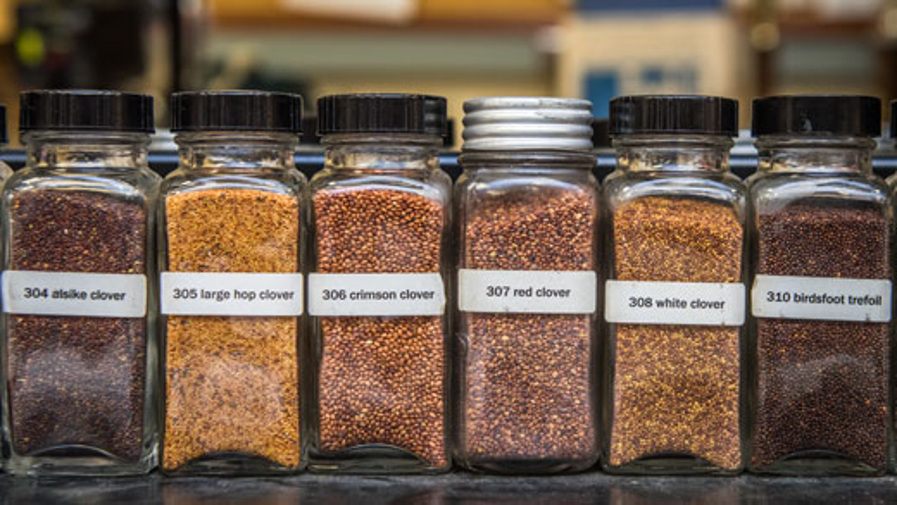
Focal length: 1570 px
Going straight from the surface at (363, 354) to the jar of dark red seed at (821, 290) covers 136 millimetres.
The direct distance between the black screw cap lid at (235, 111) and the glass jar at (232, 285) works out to 51 millimetres.
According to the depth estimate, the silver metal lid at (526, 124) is 466 millimetres from the camera.
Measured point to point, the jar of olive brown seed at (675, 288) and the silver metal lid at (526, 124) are 65 millimetres apart.
